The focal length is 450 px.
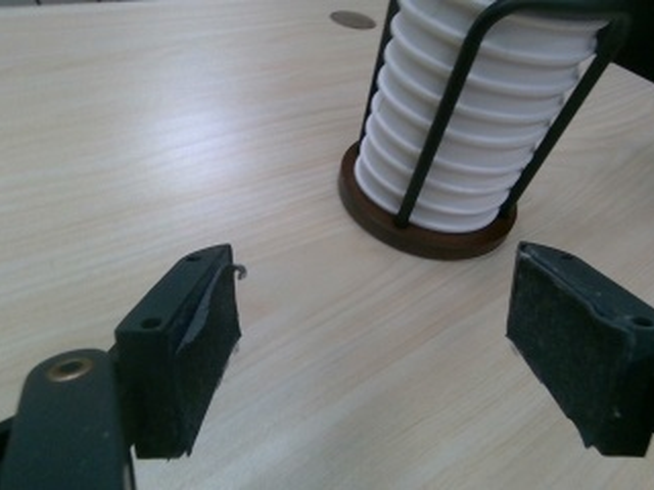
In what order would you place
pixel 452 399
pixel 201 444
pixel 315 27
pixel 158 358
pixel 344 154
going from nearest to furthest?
1. pixel 158 358
2. pixel 201 444
3. pixel 452 399
4. pixel 344 154
5. pixel 315 27

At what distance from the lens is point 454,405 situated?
0.180 meters

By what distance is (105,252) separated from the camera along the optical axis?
8.06 inches

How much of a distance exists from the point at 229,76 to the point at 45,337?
236mm

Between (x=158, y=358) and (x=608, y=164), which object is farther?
(x=608, y=164)

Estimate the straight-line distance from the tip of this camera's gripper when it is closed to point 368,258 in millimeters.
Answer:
116

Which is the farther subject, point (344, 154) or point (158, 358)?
point (344, 154)

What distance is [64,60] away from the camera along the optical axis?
1.036ft

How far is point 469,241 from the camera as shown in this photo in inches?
9.20

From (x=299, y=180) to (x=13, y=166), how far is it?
0.499ft

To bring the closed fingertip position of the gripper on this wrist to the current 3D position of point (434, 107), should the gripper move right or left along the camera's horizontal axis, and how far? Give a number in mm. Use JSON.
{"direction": "right", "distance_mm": 35}

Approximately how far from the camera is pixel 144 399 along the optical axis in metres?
0.070

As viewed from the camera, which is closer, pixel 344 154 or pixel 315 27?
pixel 344 154

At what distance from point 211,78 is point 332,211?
6.27 inches

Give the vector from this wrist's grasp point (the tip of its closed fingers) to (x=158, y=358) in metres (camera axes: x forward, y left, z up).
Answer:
(-0.046, 0.036, -0.010)

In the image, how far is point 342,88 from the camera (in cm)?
35.1

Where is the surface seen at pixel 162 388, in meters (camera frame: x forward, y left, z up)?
(0.069, 0.026, -0.023)

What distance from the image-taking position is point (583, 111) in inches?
15.62

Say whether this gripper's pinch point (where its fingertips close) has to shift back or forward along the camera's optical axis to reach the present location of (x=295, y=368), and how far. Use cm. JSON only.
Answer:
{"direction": "forward", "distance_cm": 6.6}

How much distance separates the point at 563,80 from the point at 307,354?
155 millimetres

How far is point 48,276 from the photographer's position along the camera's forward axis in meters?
0.191

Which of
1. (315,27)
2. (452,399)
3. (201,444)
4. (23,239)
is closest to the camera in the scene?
(201,444)

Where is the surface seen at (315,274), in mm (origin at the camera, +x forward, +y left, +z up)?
(216, 5, -14)

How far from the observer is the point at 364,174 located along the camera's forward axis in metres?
0.238

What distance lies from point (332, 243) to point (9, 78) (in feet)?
0.798

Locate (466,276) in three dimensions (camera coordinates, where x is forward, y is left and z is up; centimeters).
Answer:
(23.1, -7.3, -1.7)

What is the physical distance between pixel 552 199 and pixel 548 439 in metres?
0.171
